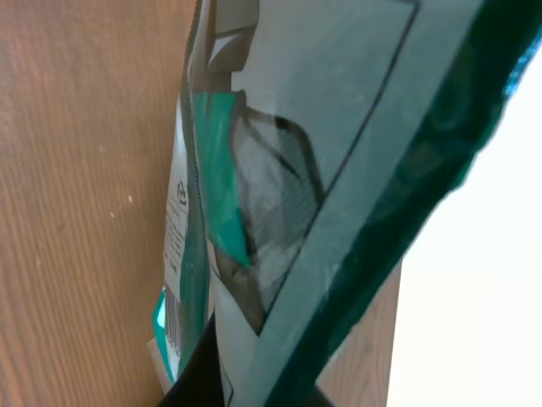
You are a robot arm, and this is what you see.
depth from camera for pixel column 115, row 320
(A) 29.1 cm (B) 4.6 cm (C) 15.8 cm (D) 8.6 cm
A
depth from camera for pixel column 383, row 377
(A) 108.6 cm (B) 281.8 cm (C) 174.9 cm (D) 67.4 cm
D
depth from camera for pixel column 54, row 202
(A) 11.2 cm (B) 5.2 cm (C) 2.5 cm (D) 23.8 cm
D
